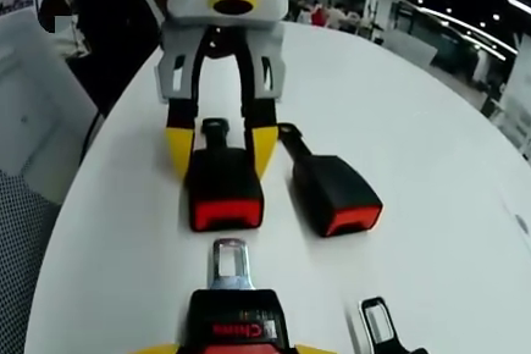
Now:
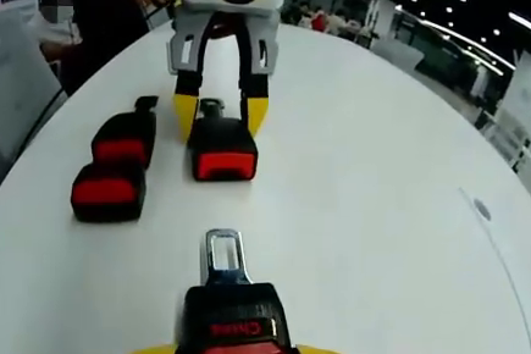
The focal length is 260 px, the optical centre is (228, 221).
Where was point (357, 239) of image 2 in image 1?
[449, 276]
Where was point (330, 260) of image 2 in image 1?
[436, 301]
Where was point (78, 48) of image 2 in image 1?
[85, 55]
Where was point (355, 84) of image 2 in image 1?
[395, 93]
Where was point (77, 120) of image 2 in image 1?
[133, 147]
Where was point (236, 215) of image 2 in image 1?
[362, 268]
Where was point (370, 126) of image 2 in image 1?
[426, 145]
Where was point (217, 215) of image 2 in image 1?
[346, 271]
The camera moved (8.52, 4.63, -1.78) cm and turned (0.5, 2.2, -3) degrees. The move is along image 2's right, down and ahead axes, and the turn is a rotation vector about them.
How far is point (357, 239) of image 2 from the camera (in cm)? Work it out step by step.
In image 1: (449, 276)
Lens distortion: too large to triangulate
Depth ≈ 19.2 cm
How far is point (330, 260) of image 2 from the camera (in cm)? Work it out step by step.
In image 1: (436, 301)
Lens distortion: too large to triangulate
Depth ≈ 17.7 cm
